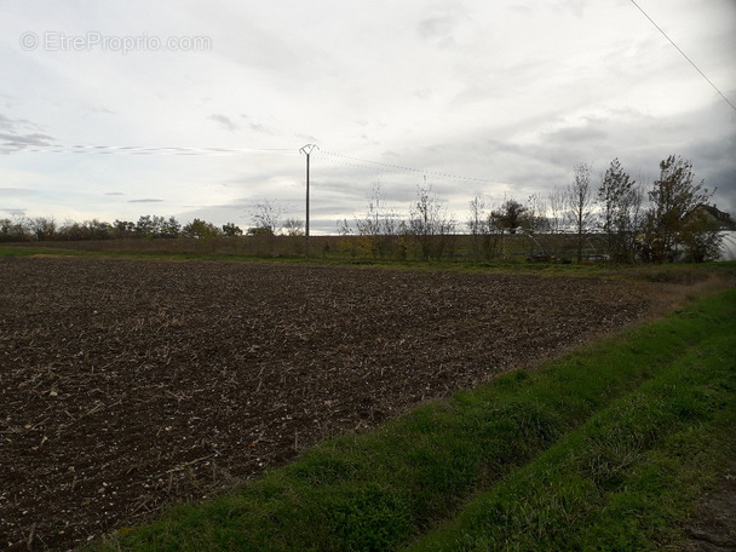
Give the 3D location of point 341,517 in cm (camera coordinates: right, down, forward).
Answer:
(-24, 222, 413)

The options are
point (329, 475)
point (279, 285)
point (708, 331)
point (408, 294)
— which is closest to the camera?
point (329, 475)

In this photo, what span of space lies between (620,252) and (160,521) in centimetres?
3536

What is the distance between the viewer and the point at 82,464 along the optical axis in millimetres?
4746

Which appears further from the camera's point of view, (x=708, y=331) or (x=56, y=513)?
(x=708, y=331)

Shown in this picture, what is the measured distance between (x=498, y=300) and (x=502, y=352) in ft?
24.5

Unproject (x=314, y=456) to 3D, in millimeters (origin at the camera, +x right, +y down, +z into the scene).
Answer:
(-573, 1926, 4781)

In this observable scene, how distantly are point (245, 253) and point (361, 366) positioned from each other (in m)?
40.1

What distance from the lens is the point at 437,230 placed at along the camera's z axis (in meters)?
37.7

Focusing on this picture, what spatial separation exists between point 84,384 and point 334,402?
13.5ft

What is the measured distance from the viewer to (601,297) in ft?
57.3

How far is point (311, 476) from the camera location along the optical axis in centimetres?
449

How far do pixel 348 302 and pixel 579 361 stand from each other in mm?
8993

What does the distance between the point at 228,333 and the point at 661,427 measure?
348 inches

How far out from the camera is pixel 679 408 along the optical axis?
6.14 m

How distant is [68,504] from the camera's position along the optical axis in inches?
160

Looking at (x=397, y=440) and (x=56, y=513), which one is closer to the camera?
(x=56, y=513)

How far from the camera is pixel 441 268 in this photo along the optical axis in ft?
102

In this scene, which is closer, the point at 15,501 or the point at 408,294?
the point at 15,501

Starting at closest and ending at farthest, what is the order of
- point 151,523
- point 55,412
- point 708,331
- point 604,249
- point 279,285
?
point 151,523, point 55,412, point 708,331, point 279,285, point 604,249

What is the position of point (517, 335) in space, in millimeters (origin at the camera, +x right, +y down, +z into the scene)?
(3598, 1442, 10812)

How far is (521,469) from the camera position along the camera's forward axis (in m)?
5.08

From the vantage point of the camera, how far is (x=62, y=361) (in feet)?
27.6
